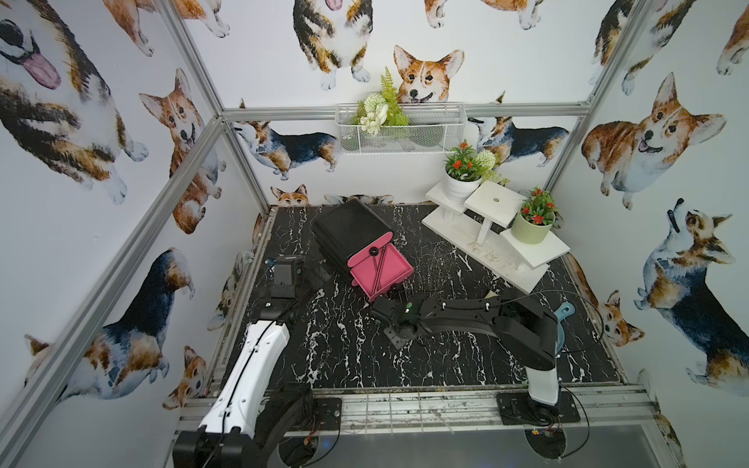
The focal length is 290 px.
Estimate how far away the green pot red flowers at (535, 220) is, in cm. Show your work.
Actual span: about 10.8 cm
Edges: (520, 207), (550, 232)
Span in pixels = sqrt((550 - 520)^2 + (232 - 207)^2) = 39 px
Depth = focal length * actual span / span in pixels = 290 * 10.8 / 39 = 80.3 cm
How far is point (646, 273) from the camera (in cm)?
78.1
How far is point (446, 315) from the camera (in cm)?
58.9
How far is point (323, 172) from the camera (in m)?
1.14
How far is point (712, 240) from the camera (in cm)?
61.9
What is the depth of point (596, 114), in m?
0.94
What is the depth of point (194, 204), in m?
0.81
